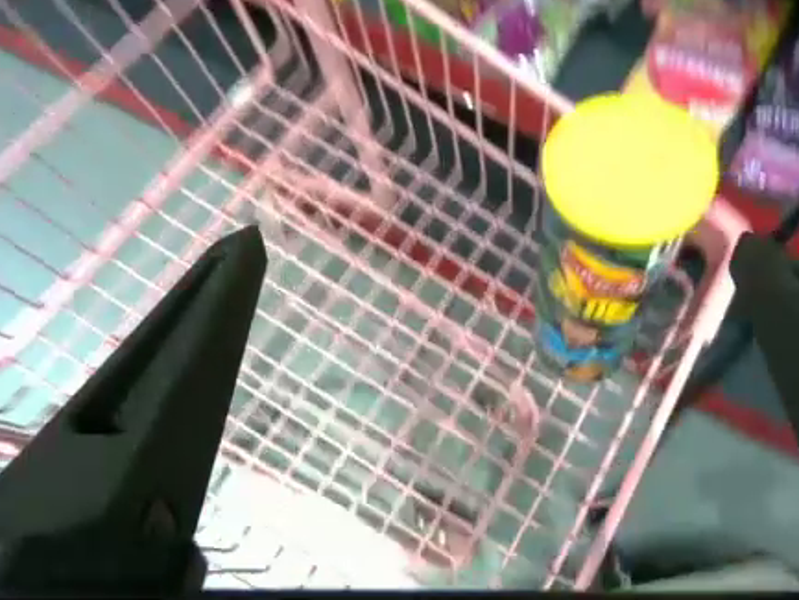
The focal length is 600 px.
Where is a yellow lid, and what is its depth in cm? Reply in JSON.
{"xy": [628, 157], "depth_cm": 25.7}
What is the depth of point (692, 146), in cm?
25.8
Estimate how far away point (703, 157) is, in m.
0.256
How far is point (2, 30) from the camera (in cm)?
114.5
